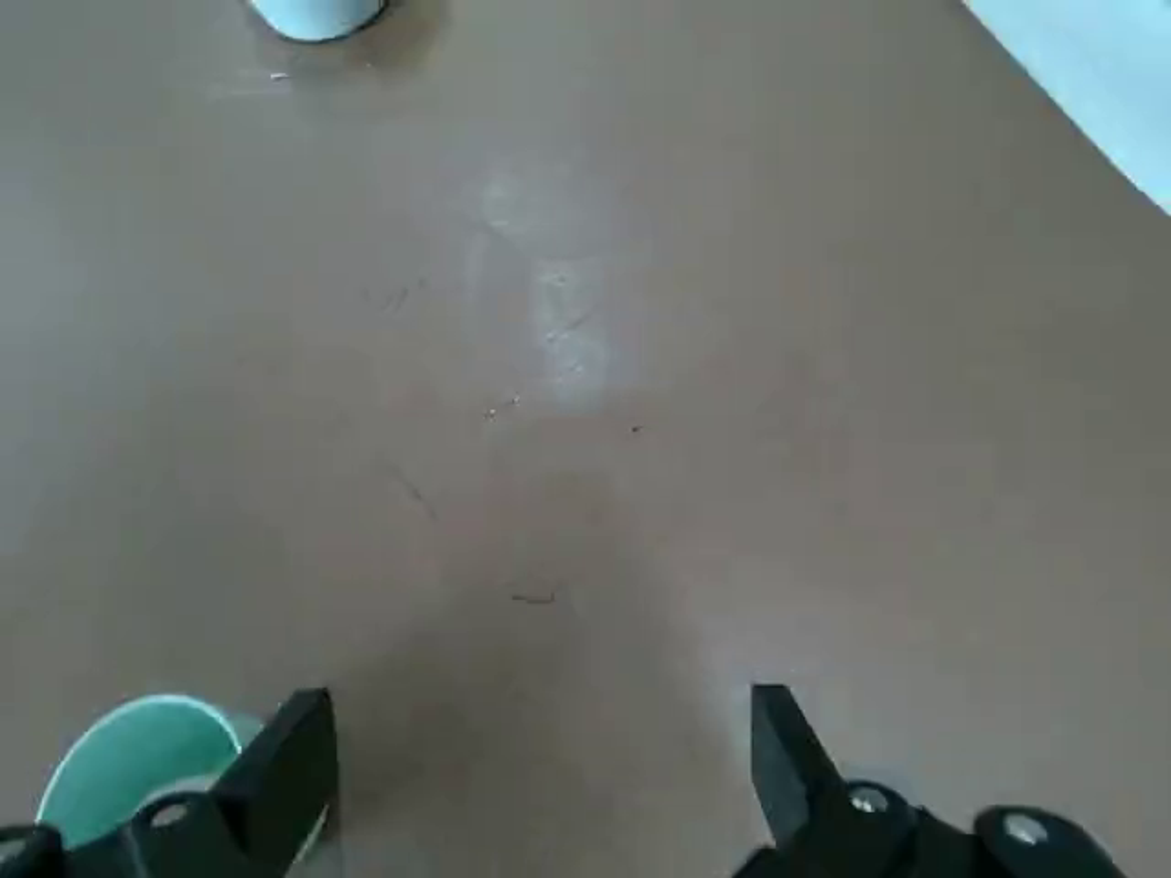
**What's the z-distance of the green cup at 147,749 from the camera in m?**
0.274

